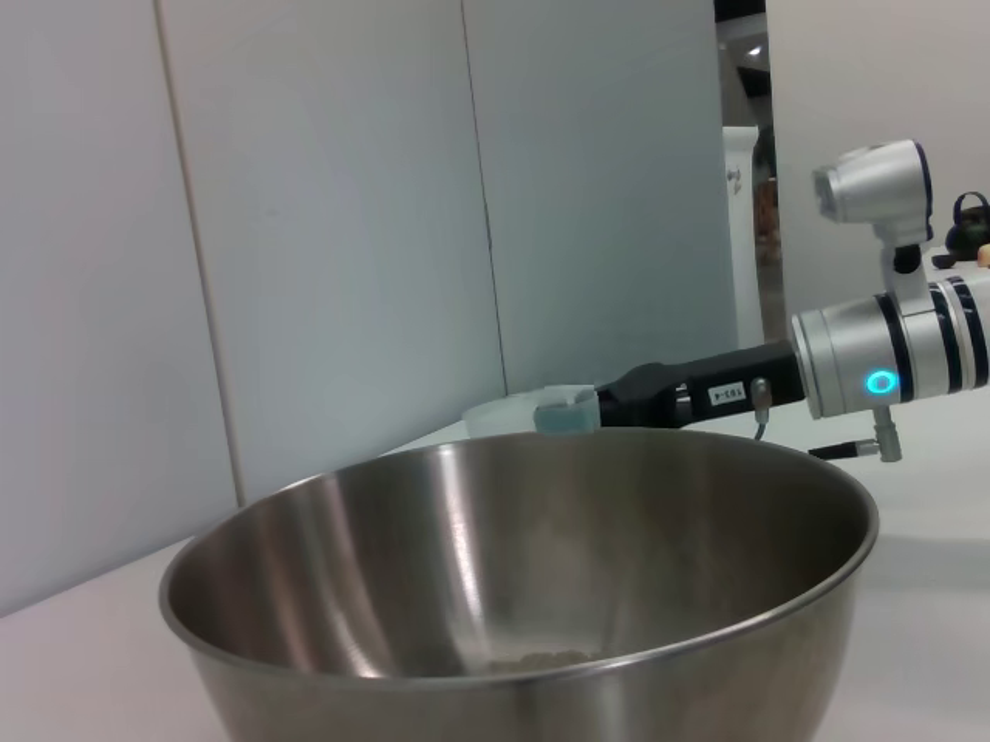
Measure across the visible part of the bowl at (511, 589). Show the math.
Physical size: about 19.6 cm
Edges: (161, 585), (856, 585)
Apparent size = 856 - 161 = 695 px
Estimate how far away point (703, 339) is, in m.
1.32
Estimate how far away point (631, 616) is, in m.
0.39
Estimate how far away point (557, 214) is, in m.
1.05
